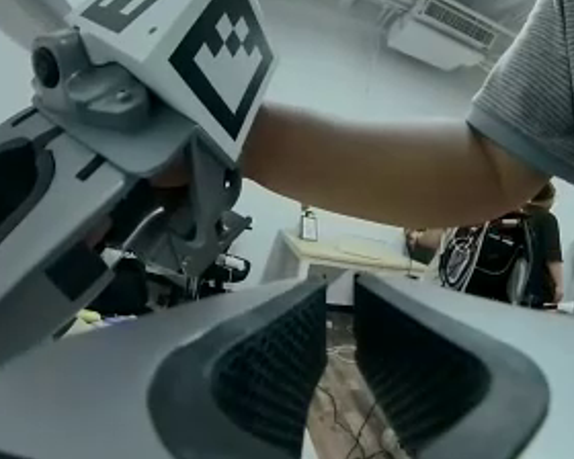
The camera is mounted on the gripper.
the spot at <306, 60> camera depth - 8.9 ft
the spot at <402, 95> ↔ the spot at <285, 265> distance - 7.0 ft
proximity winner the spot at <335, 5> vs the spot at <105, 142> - The spot at <105, 142>
